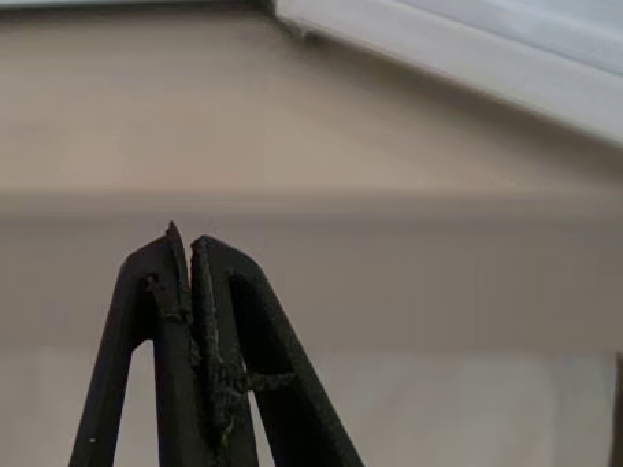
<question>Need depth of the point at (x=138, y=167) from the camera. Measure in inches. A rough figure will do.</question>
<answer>15</answer>
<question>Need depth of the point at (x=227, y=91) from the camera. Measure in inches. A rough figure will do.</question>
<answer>18</answer>
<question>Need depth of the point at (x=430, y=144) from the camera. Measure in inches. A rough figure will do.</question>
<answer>17</answer>
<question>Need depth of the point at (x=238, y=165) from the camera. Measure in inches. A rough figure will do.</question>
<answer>16</answer>
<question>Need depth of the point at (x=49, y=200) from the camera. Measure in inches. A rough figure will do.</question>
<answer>14</answer>
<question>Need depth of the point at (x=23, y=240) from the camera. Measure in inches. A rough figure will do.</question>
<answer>15</answer>
